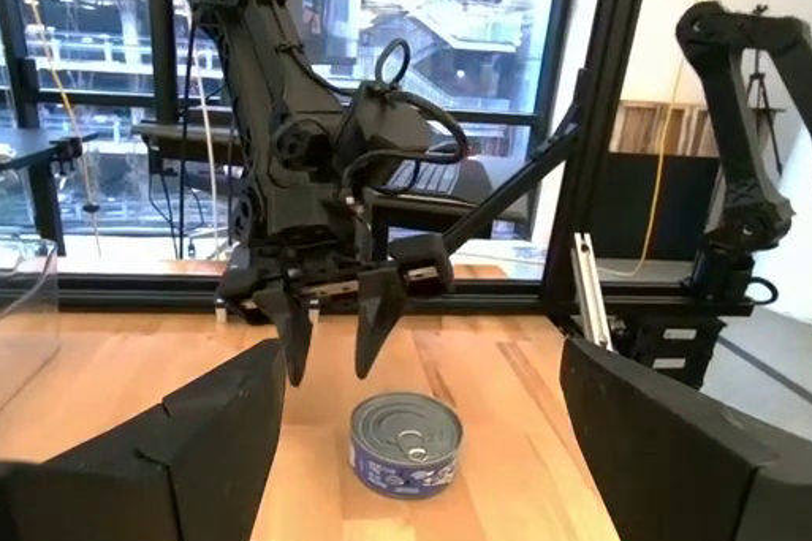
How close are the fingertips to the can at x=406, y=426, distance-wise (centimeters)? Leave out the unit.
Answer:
31
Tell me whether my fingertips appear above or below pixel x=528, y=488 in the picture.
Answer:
above
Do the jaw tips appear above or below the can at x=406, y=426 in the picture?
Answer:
above
